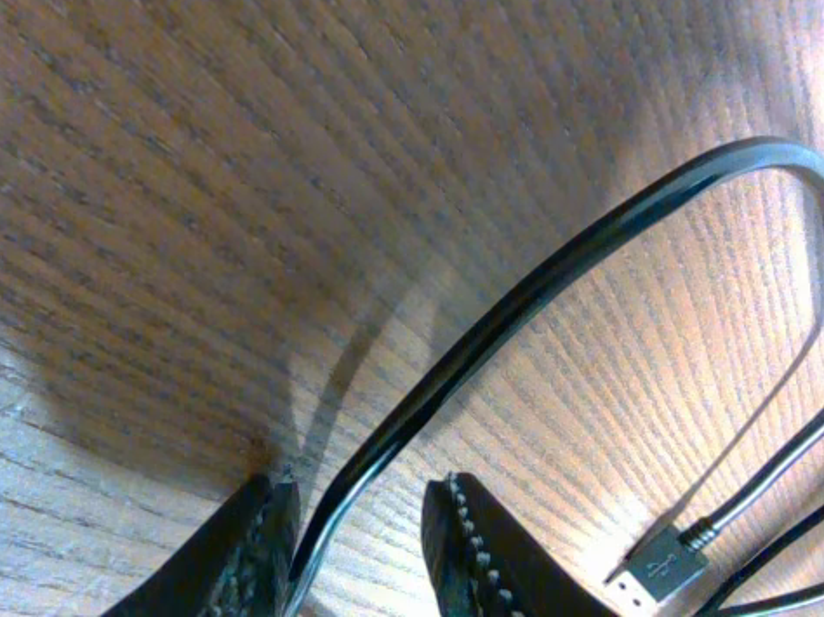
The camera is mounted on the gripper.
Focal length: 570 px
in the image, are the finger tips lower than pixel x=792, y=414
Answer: yes
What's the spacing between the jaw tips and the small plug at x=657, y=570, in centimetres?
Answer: 15.3 centimetres
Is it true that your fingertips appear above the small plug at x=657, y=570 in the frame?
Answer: yes
